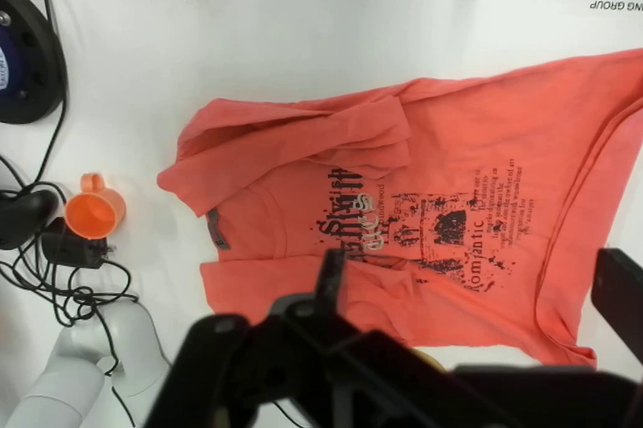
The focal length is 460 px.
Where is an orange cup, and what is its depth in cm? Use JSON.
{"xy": [96, 205], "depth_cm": 54.7}
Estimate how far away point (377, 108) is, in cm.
46.0
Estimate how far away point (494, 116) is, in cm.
47.2
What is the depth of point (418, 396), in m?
0.080
